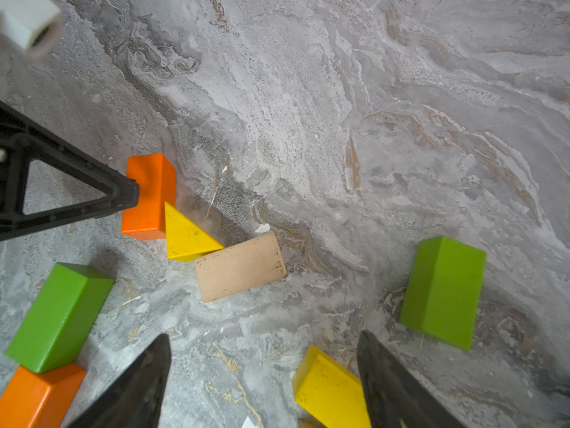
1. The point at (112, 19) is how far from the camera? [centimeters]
Approximately 25.9 cm.
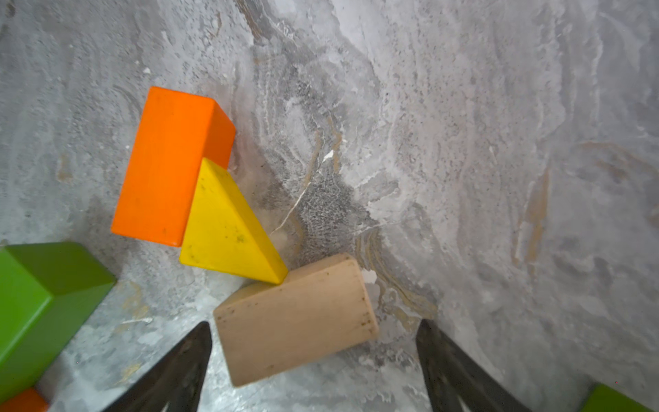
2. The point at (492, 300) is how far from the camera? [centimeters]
Approximately 11.7 cm.
